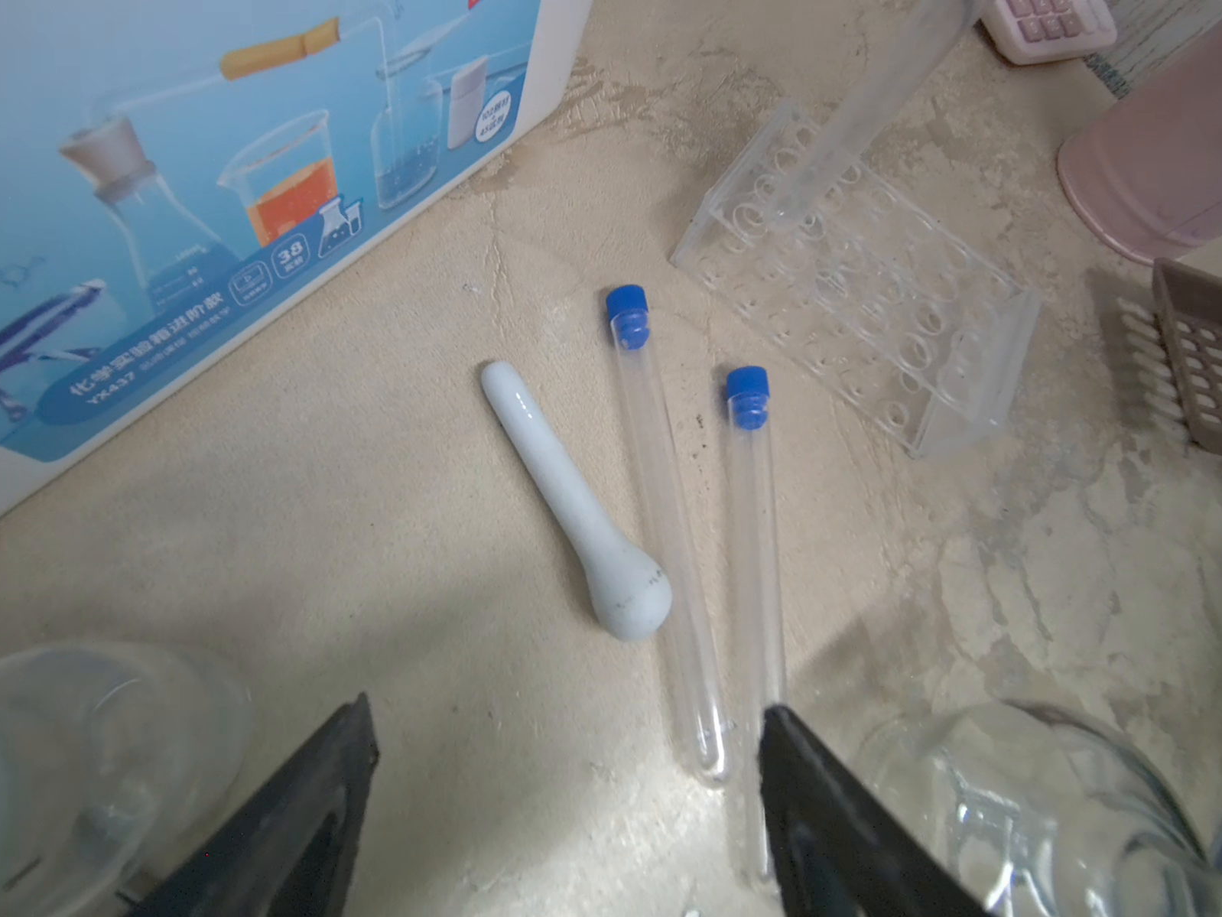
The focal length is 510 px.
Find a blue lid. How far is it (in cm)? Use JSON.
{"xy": [627, 307], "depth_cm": 19.5}
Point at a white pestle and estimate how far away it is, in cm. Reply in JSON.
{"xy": [627, 578], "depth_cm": 15.6}
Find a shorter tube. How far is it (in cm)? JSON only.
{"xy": [688, 625], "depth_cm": 17.1}
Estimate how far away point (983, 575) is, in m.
0.21
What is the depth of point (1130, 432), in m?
0.25
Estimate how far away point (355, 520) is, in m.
0.16
